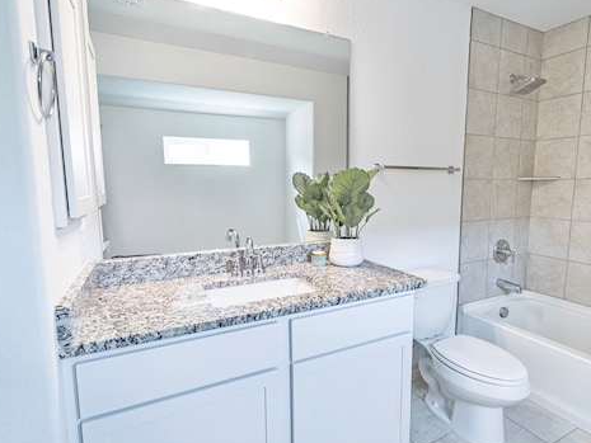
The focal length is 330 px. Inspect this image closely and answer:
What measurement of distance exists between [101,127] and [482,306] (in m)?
2.34

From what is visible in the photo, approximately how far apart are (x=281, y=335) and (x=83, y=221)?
0.75m

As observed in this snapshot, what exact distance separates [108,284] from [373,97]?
148cm

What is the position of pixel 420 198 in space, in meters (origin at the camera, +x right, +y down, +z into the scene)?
(0.75, -0.14, 1.93)

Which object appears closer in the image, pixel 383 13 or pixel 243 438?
pixel 243 438

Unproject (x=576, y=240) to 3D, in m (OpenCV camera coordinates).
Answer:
(1.91, 0.13, 2.09)

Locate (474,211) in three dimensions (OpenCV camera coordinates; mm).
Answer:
(1192, -68, 2098)

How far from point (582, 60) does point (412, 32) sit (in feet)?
4.04

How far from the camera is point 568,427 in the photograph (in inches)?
61.2

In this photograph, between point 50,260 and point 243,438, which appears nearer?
point 50,260

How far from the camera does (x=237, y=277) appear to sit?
1418 mm

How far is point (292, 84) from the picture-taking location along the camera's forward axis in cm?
158

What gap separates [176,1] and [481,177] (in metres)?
1.92

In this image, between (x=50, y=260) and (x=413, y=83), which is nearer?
(x=50, y=260)

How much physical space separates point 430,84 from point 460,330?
1587mm

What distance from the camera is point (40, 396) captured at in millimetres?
757

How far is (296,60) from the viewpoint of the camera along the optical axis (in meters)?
1.58

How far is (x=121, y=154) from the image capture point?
1335 millimetres

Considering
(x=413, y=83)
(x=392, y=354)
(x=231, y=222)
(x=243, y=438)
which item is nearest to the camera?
(x=243, y=438)

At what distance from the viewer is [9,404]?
0.75 metres

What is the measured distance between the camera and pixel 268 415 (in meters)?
1.05

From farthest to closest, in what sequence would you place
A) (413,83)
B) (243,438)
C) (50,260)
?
(413,83), (243,438), (50,260)

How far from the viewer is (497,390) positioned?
4.41ft
